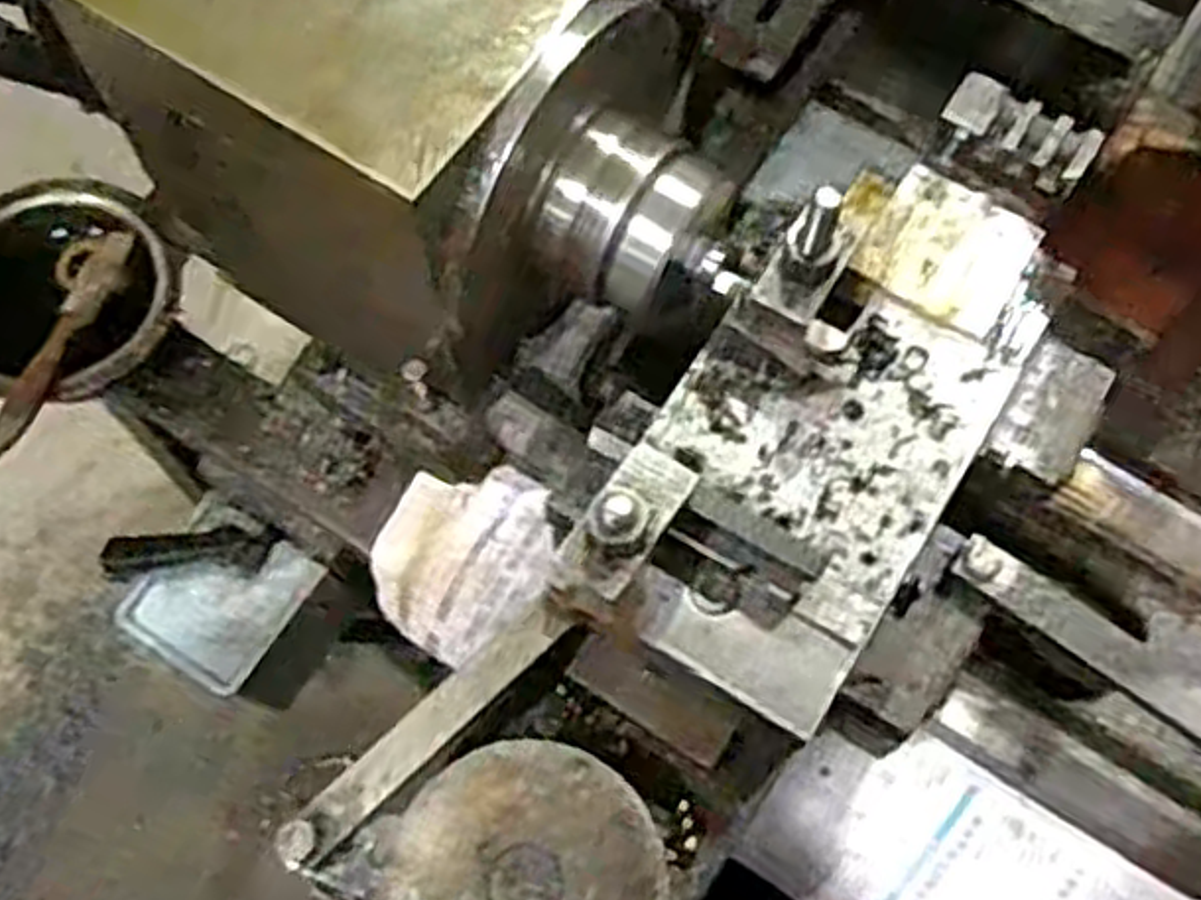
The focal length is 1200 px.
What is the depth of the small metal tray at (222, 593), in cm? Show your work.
Edges: (263, 530), (164, 662)
Physical size ~ 9.6 cm
Apparent size = sqrt((263 - 164)**2 + (662 - 530)**2) = 165 px
Depth = focal length * physical size / apparent size = 1200 * 9.6 / 165 = 69.8 cm
